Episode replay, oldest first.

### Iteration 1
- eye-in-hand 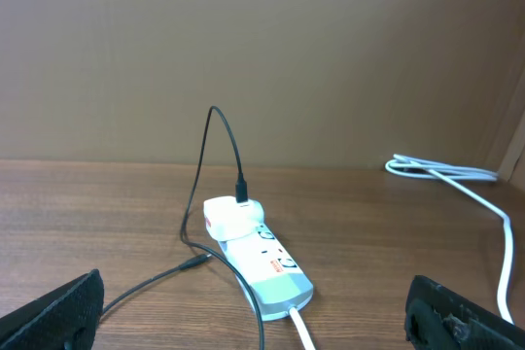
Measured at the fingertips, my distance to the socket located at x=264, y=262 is 25.8cm.

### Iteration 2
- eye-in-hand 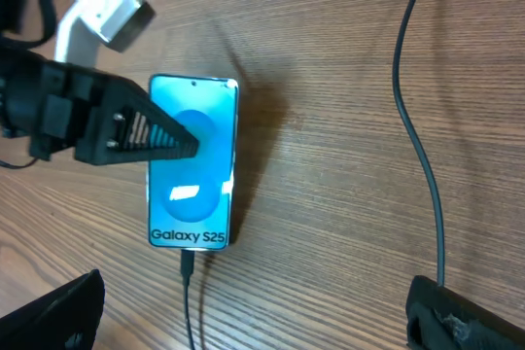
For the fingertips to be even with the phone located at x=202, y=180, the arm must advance 16.0cm.

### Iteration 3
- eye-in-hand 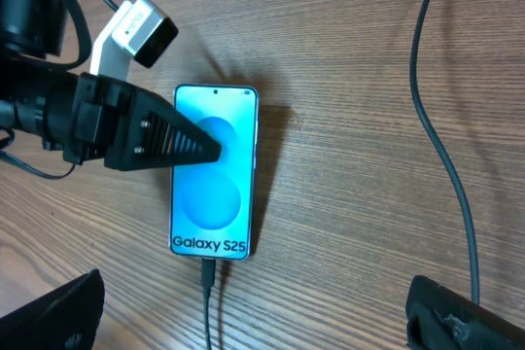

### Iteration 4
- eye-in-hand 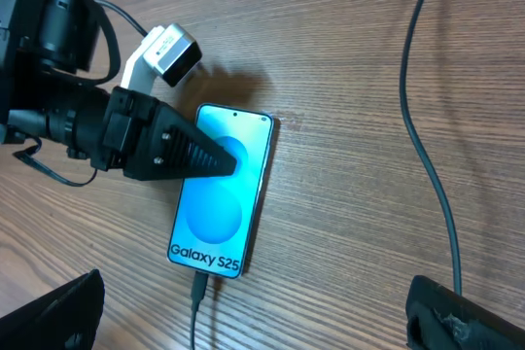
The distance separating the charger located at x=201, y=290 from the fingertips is 20.8cm.

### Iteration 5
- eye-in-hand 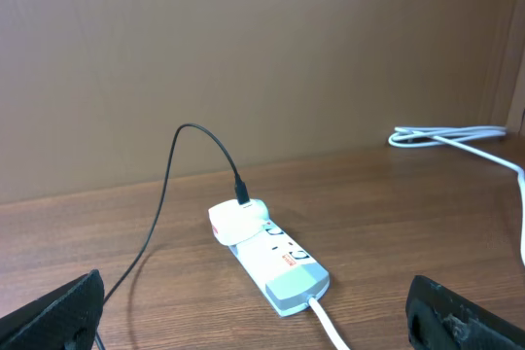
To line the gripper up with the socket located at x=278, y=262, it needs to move 2.3cm to the right.
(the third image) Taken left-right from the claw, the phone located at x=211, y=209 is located 3.8cm to the left.
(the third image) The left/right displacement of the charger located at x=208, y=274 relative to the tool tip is 4.3cm to the left.
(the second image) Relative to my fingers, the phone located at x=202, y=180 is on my left.
